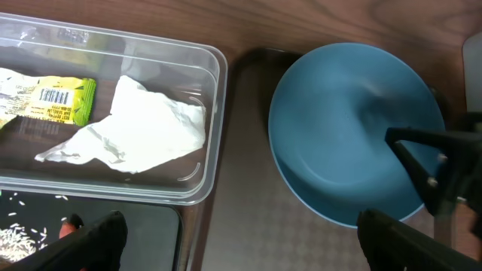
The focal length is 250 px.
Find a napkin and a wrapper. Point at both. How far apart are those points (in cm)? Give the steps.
Napkin: at (143, 123), depth: about 26.5 cm
Wrapper: at (52, 99), depth: about 25.5 cm
Gap in the image plane: about 9.6 cm
Depth gap = 26.5 - 25.5 = 1.0 cm
Distance = sqrt(gap in the image plane^2 + depth gap^2) = sqrt(9.6^2 + 1.0^2) = 9.7 cm
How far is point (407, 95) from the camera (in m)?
0.290
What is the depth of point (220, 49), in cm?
31.3
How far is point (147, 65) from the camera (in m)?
0.245
